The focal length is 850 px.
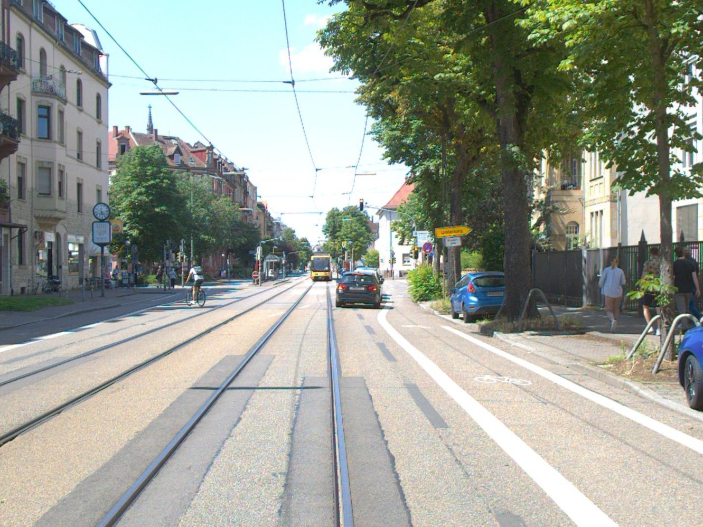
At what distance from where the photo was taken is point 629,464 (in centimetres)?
669

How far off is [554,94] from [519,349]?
800 centimetres

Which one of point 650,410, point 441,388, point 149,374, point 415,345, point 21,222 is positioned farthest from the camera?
point 21,222

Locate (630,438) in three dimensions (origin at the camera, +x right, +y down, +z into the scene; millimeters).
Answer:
(2577, 1532, 7876)

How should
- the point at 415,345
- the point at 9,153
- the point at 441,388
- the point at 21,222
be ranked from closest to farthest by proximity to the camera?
1. the point at 441,388
2. the point at 415,345
3. the point at 9,153
4. the point at 21,222

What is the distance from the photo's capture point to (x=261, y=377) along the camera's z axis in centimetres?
1200

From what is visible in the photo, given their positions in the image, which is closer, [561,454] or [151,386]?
[561,454]

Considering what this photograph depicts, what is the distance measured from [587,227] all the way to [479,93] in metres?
28.8

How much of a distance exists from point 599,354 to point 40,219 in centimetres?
4106

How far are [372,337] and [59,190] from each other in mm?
36541

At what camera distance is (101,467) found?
6549 mm

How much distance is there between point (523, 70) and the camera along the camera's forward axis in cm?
2044

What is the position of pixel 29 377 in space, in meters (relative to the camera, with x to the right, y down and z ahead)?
(-4.65, 1.57, 12.30)

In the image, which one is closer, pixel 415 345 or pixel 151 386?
pixel 151 386

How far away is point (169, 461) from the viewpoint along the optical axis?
690 cm

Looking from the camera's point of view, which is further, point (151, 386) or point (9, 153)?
point (9, 153)

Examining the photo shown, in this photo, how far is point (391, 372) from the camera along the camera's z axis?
40.8 feet

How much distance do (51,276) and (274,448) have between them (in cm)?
4864

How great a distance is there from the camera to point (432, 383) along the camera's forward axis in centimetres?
1151

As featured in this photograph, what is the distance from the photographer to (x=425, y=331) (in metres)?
21.4

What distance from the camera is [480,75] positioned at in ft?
73.2

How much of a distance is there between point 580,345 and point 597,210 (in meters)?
32.0

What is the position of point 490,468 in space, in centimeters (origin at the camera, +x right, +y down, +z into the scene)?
(107, 150, 656)
